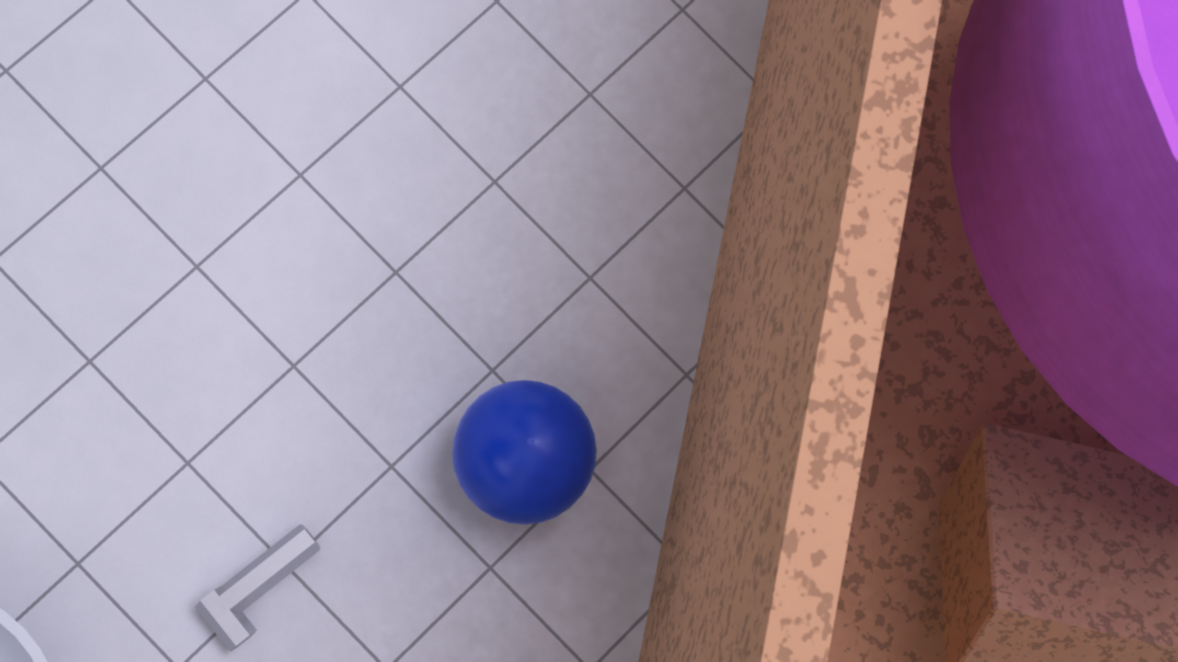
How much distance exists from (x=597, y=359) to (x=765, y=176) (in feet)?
0.266

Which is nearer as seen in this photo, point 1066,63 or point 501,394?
point 1066,63

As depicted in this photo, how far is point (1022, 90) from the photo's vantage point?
406 mm

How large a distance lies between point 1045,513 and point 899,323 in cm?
8.1

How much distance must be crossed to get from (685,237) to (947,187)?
0.082 meters

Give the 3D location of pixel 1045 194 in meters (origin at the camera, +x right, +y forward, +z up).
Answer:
(0.100, 0.404, 0.030)

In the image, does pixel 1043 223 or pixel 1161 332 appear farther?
pixel 1043 223

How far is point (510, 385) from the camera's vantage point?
50.2 cm

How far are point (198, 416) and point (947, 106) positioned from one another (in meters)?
0.243

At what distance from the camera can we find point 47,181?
0.528 meters

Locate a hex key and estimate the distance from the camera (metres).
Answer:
[254,586], 0.503 metres

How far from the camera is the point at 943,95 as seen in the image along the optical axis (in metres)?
0.563

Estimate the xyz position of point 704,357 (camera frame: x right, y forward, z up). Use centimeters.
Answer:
(3.3, 52.7, -0.8)

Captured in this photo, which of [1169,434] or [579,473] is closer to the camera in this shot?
[1169,434]

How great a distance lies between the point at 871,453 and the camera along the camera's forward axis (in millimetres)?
537

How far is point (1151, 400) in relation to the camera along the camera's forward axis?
413 millimetres

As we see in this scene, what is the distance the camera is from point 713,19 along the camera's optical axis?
56.3 cm

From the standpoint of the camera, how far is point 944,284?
551 millimetres
